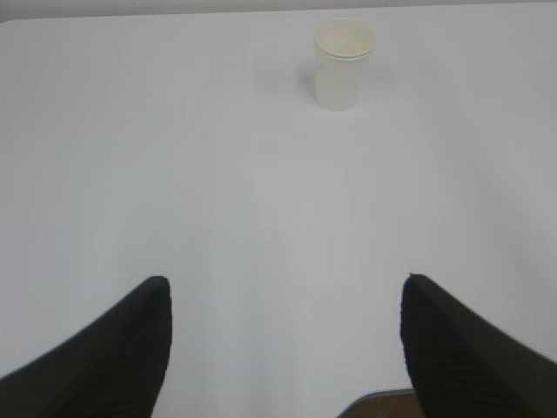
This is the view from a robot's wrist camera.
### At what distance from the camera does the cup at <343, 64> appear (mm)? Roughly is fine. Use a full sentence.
The camera sees the cup at <343, 64> at a depth of 468 millimetres.

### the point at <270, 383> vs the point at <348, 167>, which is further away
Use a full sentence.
Ranking the point at <270, 383> and the point at <348, 167> by depth, the farther comes out as the point at <348, 167>.

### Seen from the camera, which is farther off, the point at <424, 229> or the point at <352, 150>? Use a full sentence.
For the point at <424, 229> versus the point at <352, 150>, the deeper object is the point at <352, 150>.

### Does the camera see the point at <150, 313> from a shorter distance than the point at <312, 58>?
yes

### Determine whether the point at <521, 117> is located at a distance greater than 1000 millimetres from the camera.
no

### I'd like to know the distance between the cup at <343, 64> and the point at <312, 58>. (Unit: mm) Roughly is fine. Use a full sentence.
The Euclidean distance from the cup at <343, 64> to the point at <312, 58> measures 139 millimetres.

